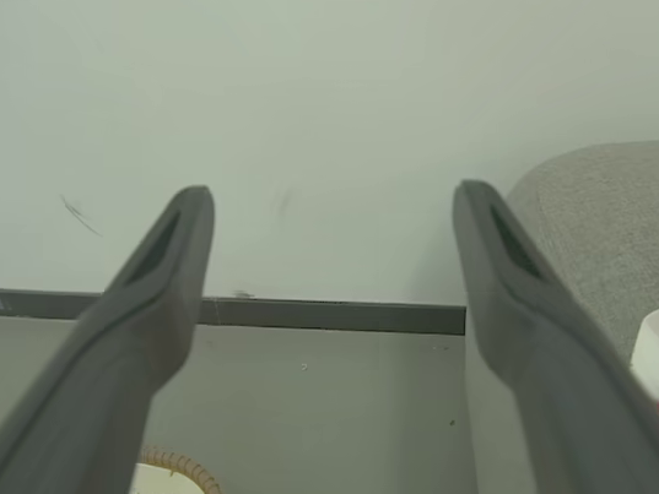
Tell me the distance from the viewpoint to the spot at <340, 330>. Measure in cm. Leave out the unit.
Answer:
78.0
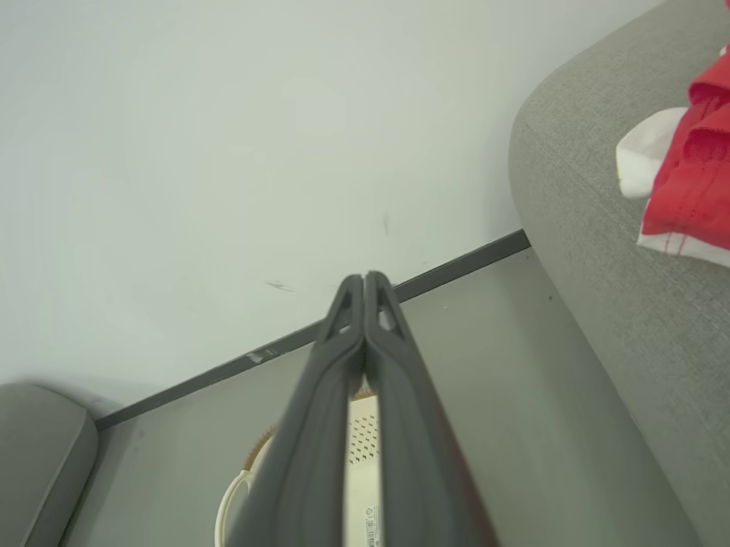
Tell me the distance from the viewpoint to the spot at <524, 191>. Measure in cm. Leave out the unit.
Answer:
39.9
